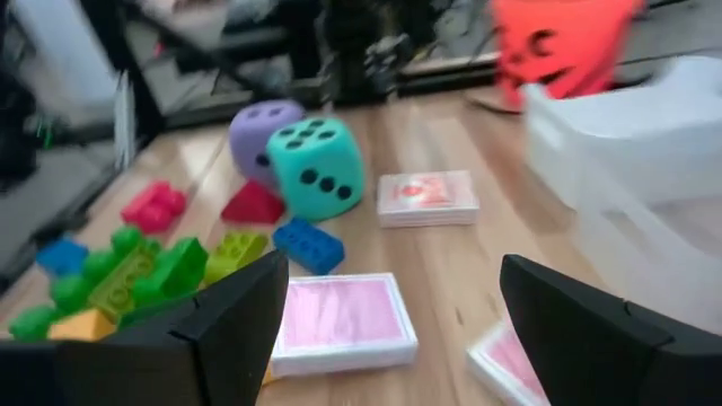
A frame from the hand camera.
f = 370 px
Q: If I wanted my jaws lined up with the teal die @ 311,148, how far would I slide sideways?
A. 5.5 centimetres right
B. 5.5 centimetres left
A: B
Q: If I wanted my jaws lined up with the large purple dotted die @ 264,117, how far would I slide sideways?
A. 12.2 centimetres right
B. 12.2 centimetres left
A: B
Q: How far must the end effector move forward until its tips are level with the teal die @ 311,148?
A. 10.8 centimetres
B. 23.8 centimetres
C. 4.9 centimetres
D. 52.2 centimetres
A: B
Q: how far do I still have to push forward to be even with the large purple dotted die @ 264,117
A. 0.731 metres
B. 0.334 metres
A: B
